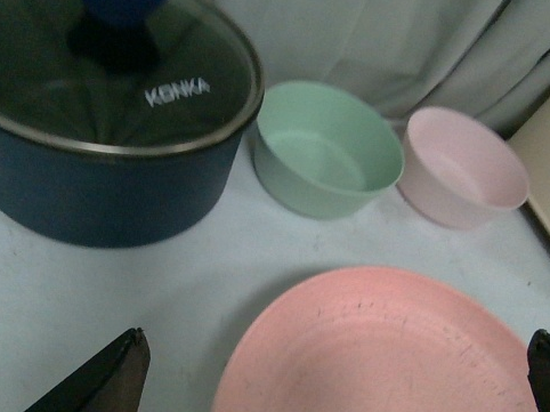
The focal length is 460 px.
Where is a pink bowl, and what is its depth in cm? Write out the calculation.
Pixel: (463, 178)
Endpoints: (405, 153), (527, 194)
Span in the image = sqrt((527 - 405)**2 + (194 - 153)**2) = 129 px
Physical span ~ 11.5 cm
Distance = focal length * physical span / span in the image = 460 * 11.5 / 129 = 41.0 cm
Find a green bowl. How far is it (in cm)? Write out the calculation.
Pixel: (329, 155)
Endpoints: (259, 131), (398, 177)
Span in the image = sqrt((398 - 259)**2 + (177 - 131)**2) = 146 px
Physical span ~ 11.8 cm
Distance = focal length * physical span / span in the image = 460 * 11.8 / 146 = 37.2 cm
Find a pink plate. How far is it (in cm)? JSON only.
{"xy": [374, 387], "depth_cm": 26.9}
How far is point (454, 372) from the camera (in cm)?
29.2
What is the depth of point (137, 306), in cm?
25.9
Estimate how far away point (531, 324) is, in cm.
36.0
